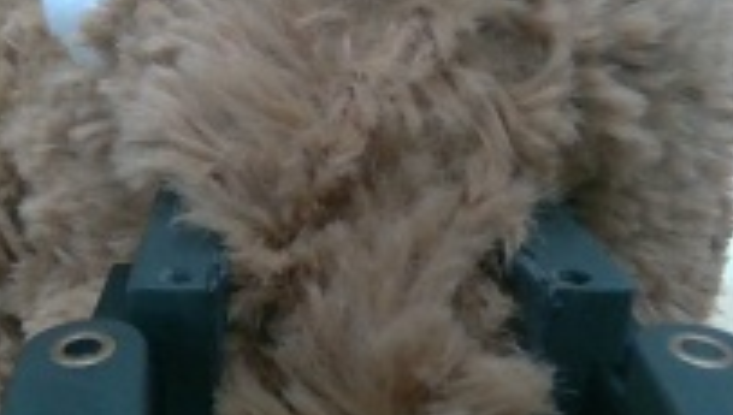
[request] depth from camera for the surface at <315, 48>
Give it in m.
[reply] Around 0.084 m.
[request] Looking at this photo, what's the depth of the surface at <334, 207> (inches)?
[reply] 3.2 in from the camera.
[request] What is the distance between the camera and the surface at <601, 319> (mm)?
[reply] Maybe 79 mm.
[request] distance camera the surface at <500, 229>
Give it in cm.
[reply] Somewhere near 8.4 cm.
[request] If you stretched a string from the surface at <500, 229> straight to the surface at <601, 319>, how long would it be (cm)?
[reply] Looks like 1.3 cm.
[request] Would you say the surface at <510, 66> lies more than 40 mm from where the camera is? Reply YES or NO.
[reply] YES
